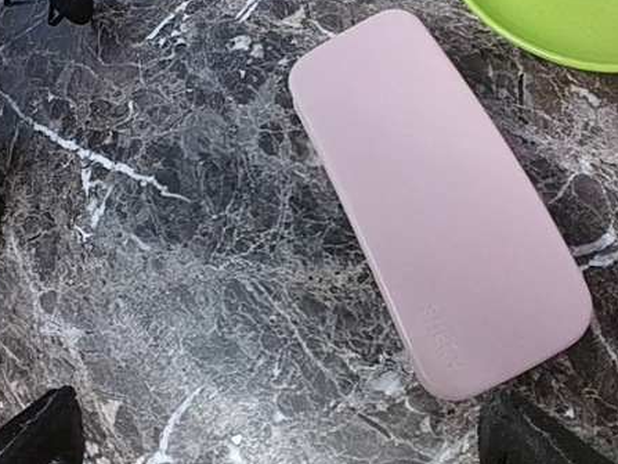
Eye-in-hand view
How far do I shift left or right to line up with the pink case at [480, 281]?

right: 7.0 cm

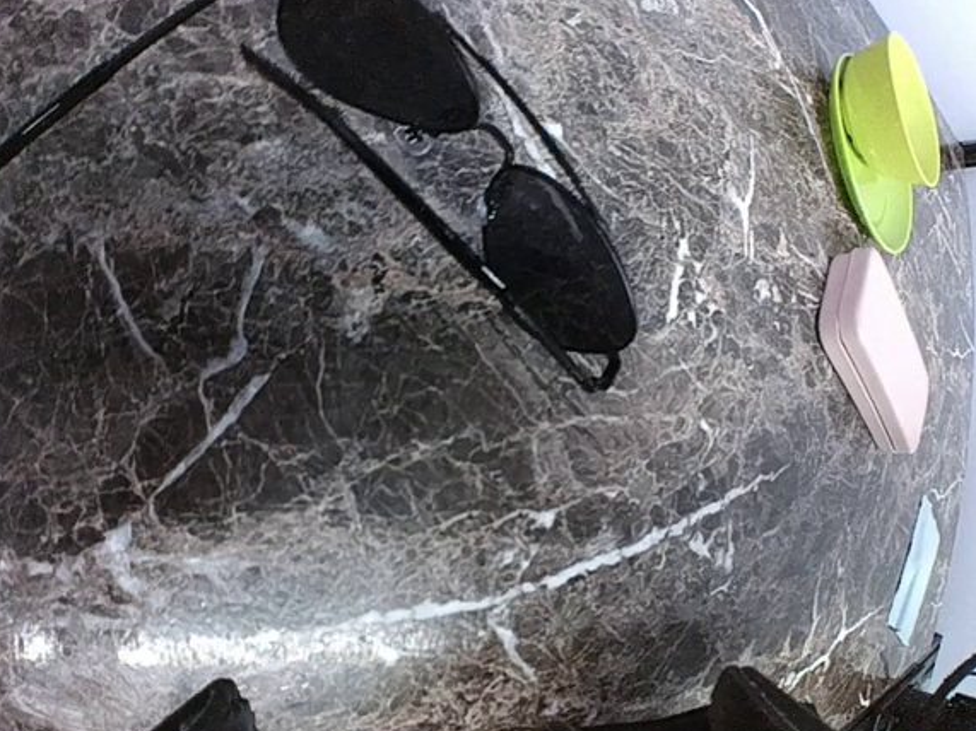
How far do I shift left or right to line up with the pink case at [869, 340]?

right: 22.4 cm

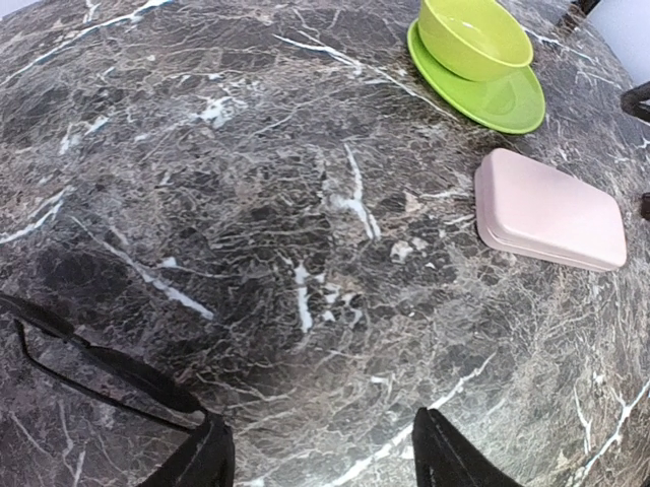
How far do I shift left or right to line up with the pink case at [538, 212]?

right: 15.6 cm

